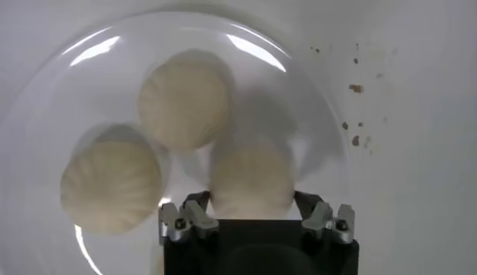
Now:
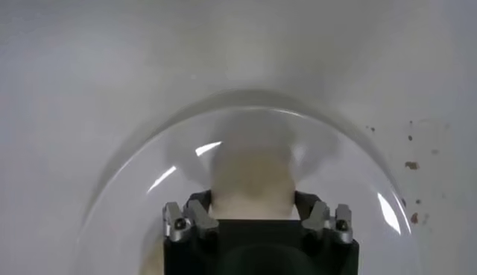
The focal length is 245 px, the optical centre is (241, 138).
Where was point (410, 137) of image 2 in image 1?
[355, 60]
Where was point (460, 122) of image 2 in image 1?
[407, 47]
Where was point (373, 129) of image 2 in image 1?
[317, 50]
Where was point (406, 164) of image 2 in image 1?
[350, 87]
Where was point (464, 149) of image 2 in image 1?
[409, 74]
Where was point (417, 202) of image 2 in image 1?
[360, 124]
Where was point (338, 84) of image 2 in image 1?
[283, 2]
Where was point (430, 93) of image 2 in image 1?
[378, 15]
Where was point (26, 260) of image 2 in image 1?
out of view
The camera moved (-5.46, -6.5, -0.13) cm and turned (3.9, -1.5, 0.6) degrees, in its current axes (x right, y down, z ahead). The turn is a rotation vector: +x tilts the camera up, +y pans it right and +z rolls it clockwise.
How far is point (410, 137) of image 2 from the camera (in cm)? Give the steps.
Match in image 1: (355, 60)
Lens distortion: small
Corrected for the turn = (355, 60) rotated by (-3.9, 1.5, -0.6) degrees = (360, 76)
Parallax in y = 76 − 137 = -61 px
Pixels from centre = 76 − 138 = -62 px
Depth = (focal length × move down − pixels from centre × move ahead) / parallax = (245 × (-6.5) − (-62) × (-0.13)) / (-61) = (-1592.5 − 8.06) / (-61) = -1600.56 / (-61) = 26.2 cm
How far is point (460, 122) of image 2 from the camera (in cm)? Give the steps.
Match in image 1: (407, 47)
Lens distortion: small
Corrected for the turn = (407, 47) rotated by (-3.9, 1.5, -0.6) degrees = (412, 62)
Parallax in y = 62 − 122 = -60 px
Pixels from centre = 62 − 138 = -76 px
Depth = (focal length × move down − pixels from centre × move ahead) / parallax = (245 × (-6.5) − (-76) × (-0.13)) / (-60) = (-1592.5 − 9.88) / (-60) = -1602.38 / (-60) = 26.7 cm
